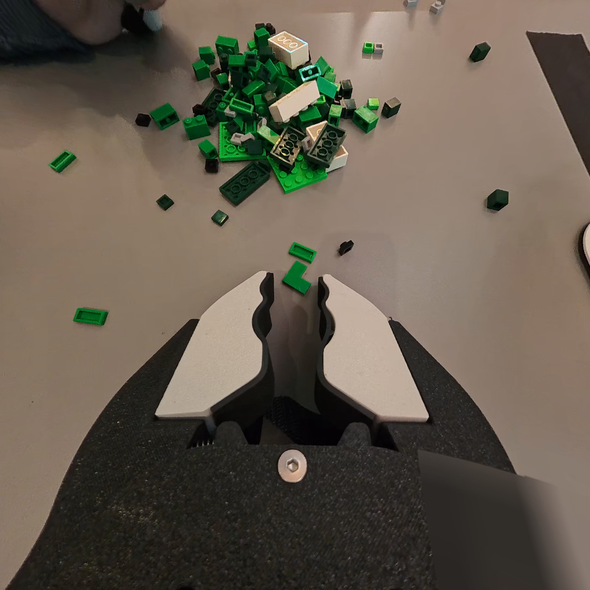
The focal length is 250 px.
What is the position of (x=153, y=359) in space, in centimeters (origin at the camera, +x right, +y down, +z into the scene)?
(-4.4, 2.0, 7.7)

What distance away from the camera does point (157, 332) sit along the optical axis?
0.466 feet

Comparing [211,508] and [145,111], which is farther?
[145,111]

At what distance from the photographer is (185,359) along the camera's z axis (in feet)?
0.252

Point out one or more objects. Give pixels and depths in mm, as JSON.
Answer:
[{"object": "grey table", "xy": [447, 287], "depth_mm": 152}]

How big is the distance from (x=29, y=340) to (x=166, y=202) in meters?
0.111

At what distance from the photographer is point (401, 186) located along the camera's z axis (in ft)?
0.566

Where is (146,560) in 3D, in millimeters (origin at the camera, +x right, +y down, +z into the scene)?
(-23, 41, 38)

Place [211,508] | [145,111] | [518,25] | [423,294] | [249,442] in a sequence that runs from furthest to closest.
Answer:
[518,25] → [145,111] → [423,294] → [249,442] → [211,508]

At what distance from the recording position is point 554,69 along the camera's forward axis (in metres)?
0.206

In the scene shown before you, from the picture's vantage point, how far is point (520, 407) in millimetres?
133

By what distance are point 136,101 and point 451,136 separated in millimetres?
242

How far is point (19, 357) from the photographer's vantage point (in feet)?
0.449

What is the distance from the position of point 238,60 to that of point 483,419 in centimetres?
24.6

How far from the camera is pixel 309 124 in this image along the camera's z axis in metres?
0.181

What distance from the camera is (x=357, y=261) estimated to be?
6.17 inches

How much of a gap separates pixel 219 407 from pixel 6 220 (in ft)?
0.685

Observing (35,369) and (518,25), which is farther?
(518,25)
